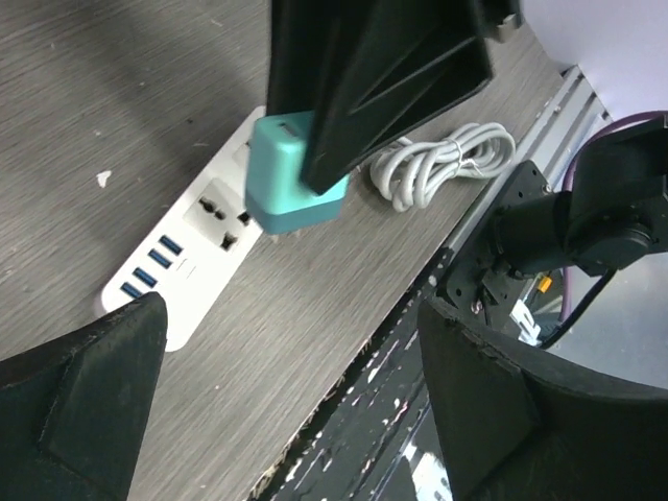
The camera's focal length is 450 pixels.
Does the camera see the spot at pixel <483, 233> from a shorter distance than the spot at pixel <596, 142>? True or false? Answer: False
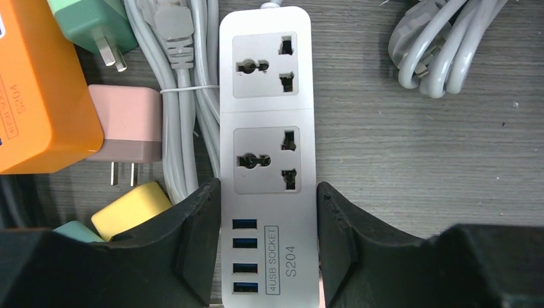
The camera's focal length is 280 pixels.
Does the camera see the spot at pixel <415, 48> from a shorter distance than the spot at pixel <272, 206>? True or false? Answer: False
